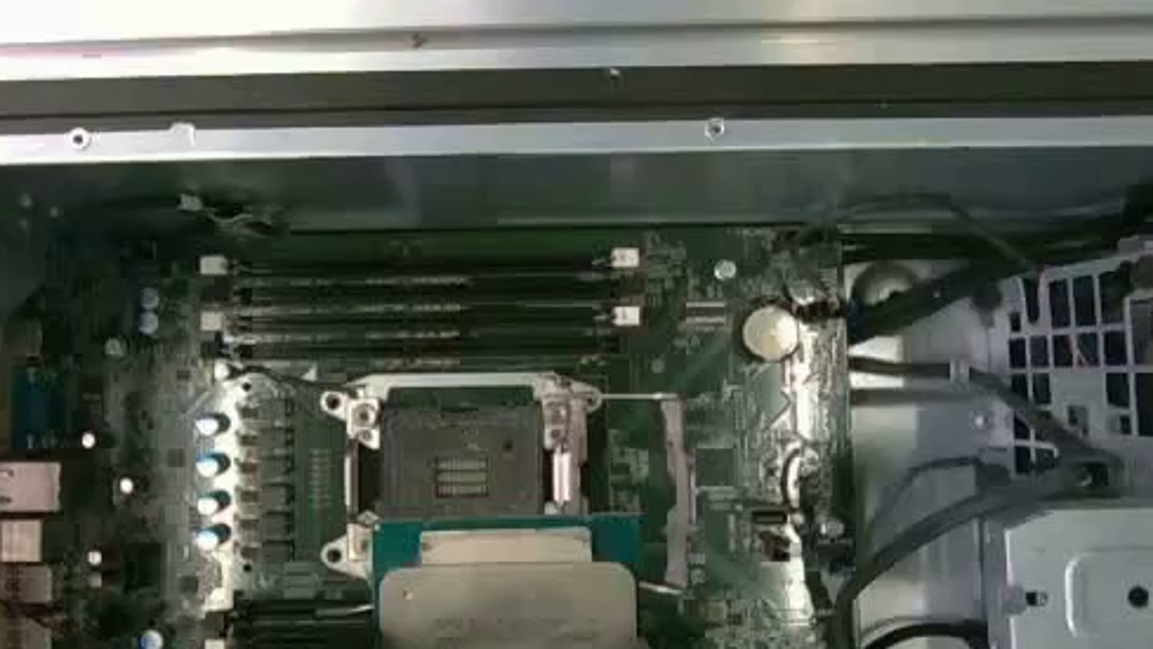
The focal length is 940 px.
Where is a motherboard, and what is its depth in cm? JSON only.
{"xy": [180, 378], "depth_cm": 34.7}
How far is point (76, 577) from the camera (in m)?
0.338
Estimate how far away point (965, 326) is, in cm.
36.0
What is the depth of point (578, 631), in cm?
15.4
